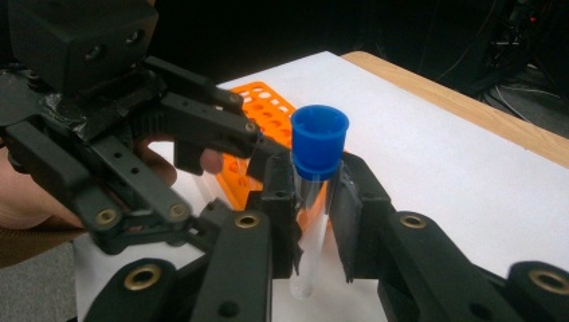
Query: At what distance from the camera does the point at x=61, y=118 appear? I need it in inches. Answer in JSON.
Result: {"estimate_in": 4.6}
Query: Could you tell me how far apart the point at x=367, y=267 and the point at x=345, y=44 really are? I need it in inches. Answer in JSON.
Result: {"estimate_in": 64.7}
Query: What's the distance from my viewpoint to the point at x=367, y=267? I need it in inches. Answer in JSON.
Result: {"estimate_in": 3.0}
